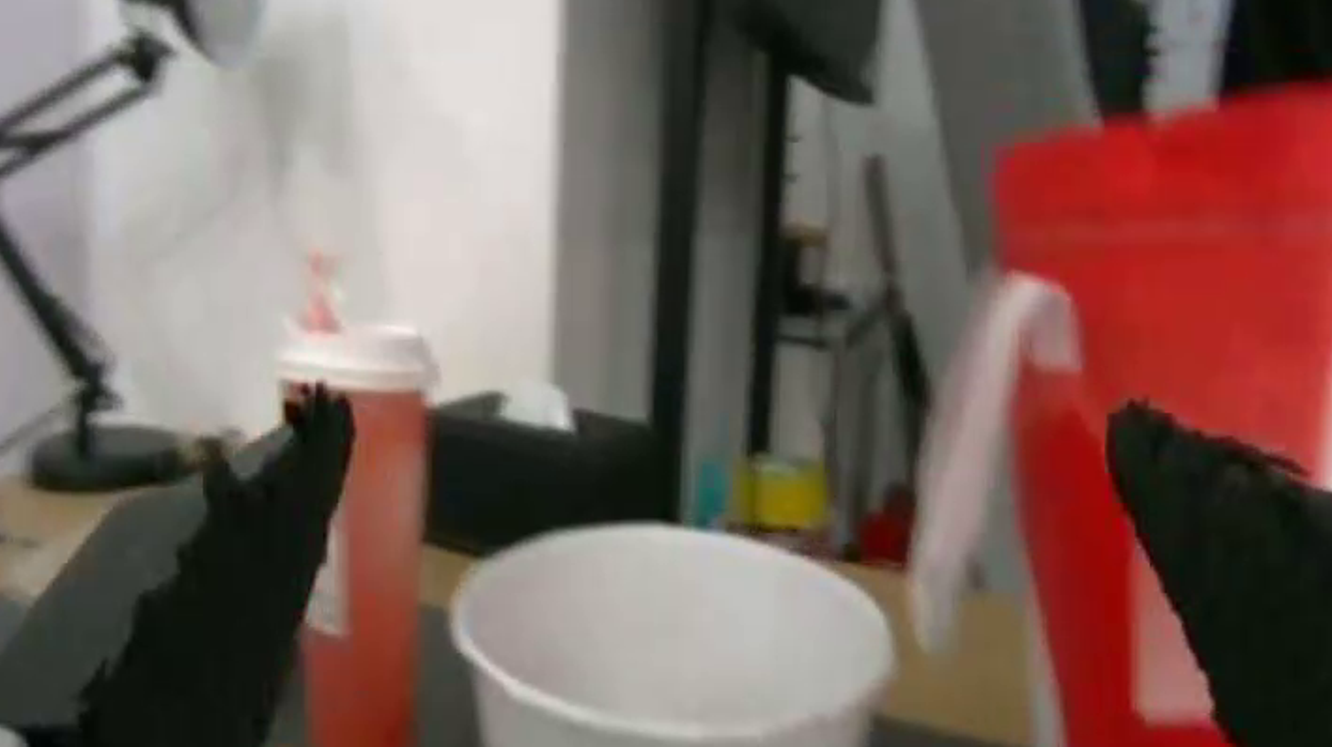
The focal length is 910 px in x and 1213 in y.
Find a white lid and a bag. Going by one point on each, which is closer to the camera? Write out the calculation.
White lid: pixel (363, 355), depth ≈ 48.5 cm
Bag: pixel (1314, 271), depth ≈ 24.9 cm
Comparison: 24.9 < 48.5
Closer: bag
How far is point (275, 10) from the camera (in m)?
1.087
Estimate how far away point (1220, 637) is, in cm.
9.9
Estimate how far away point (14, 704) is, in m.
0.071
